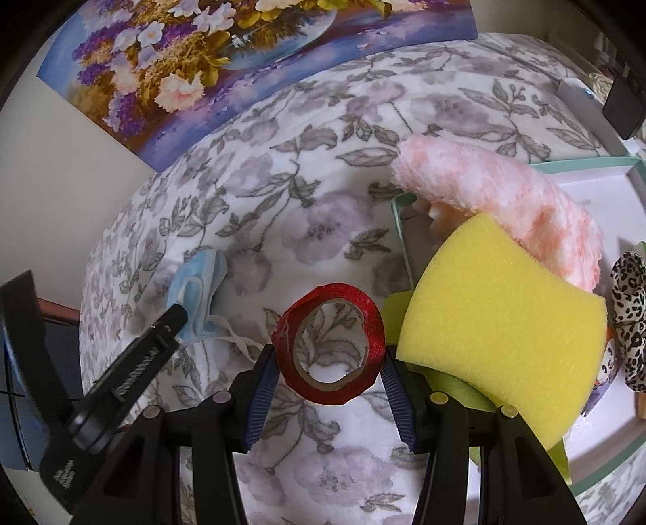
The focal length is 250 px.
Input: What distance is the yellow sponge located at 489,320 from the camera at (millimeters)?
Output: 81 millimeters.
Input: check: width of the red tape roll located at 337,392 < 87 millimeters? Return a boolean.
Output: True
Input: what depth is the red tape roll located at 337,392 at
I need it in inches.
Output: 4.3 inches.
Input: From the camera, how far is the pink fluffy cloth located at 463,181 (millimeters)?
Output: 92 millimeters.
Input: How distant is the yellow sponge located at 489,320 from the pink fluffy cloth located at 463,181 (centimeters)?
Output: 6.1 centimeters.
